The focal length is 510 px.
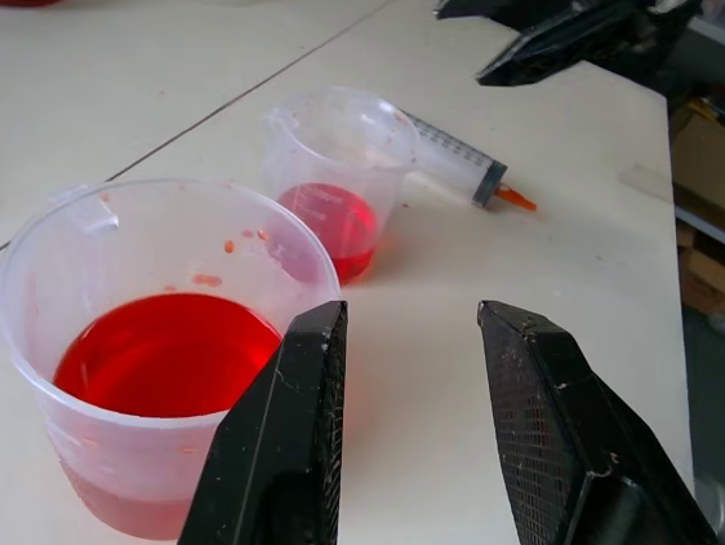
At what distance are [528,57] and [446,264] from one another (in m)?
0.14

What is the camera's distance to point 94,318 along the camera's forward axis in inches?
7.56

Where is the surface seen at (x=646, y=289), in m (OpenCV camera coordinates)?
(0.216, 0.013, 0.382)

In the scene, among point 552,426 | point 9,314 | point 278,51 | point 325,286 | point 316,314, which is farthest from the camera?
point 278,51

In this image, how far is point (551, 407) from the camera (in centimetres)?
6.6

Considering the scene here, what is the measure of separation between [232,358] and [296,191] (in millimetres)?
95

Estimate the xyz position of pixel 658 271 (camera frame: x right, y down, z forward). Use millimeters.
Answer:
(238, 0, 403)

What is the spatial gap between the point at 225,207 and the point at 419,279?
0.16 m

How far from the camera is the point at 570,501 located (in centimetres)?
6.1

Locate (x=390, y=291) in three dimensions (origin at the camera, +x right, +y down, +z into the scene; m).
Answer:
(0.016, 0.012, 0.307)

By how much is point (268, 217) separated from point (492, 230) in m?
0.23

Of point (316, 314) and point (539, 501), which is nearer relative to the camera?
point (539, 501)

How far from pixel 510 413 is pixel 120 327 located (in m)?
0.17

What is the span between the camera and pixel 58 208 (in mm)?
158

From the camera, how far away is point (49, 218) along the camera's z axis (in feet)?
0.51

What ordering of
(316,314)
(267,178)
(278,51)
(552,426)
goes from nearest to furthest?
(552,426) < (316,314) < (267,178) < (278,51)

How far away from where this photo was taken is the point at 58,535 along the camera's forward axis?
0.18 metres

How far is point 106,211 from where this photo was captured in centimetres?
17.5

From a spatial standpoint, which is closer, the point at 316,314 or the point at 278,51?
the point at 316,314

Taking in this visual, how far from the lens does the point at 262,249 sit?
0.20 meters

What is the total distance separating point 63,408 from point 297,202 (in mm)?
170

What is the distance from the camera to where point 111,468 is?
0.15 metres

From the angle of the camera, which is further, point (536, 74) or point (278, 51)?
point (278, 51)
